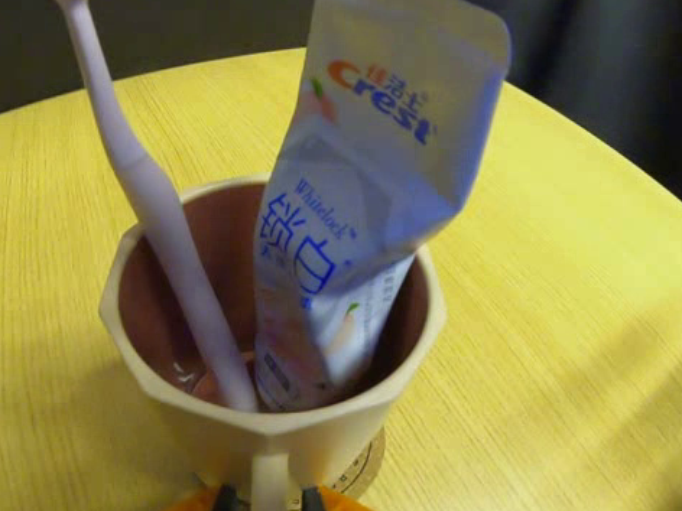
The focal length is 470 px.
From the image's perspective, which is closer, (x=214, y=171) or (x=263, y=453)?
(x=263, y=453)

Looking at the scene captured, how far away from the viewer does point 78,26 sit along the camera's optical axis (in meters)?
0.083

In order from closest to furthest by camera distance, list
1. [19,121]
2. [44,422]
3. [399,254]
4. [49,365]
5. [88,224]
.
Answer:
[399,254] < [44,422] < [49,365] < [88,224] < [19,121]

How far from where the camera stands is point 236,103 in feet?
1.296

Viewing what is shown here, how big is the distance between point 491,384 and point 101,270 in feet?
0.748

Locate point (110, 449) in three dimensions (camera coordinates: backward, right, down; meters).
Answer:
(-0.171, -0.101, 0.099)

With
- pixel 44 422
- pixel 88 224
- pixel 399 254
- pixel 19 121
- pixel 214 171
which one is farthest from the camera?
pixel 19 121

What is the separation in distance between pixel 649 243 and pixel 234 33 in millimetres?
477

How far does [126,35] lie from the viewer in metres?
0.389

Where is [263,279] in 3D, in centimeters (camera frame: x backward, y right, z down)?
(-10.8, -1.8, 0.6)

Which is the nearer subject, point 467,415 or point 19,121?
point 467,415

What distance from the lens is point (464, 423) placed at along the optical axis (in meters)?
0.202

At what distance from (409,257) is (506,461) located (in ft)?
0.513

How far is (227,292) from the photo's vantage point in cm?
14.0

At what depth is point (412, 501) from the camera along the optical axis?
0.564 feet

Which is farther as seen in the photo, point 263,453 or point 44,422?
point 44,422

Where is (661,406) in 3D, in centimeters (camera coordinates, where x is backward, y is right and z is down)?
(-21.6, 19.8, 9.6)

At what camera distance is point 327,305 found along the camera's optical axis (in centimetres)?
9.5

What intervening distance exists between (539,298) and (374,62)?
0.231 meters

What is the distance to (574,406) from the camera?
213 millimetres

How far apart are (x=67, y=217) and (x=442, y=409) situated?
10.53 inches

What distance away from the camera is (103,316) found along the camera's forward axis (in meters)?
0.090

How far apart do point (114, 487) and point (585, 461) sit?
22.7cm
